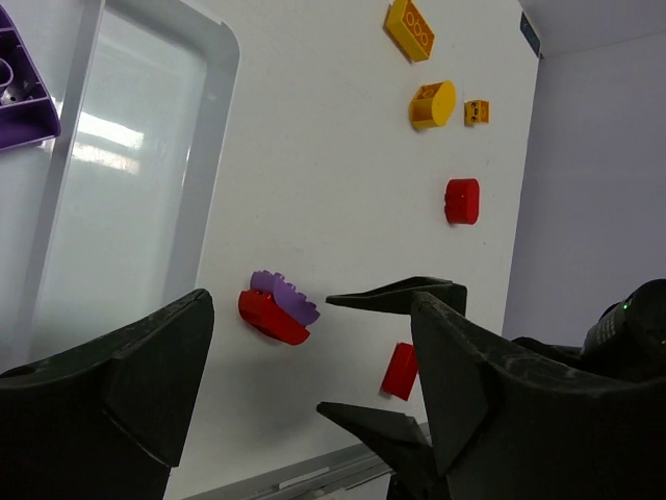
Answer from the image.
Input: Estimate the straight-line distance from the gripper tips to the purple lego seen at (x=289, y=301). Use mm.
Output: approx. 192 mm
